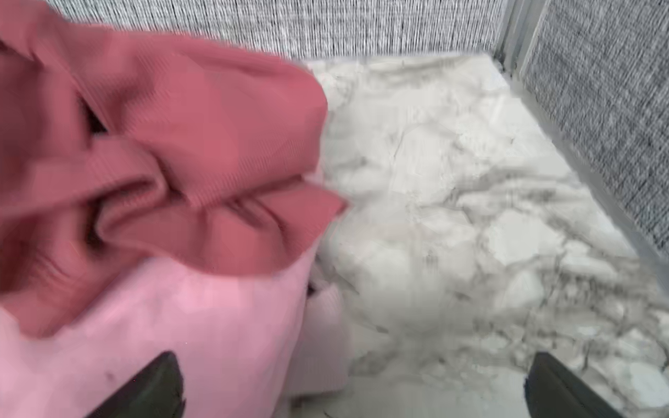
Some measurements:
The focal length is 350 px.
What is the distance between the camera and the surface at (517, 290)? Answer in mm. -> 220 mm
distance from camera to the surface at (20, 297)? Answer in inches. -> 4.8 in
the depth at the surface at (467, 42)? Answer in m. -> 0.443 m
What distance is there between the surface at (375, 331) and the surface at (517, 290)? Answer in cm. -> 9.4 cm
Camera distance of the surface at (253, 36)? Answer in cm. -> 42.4 cm
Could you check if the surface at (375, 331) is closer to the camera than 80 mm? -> no
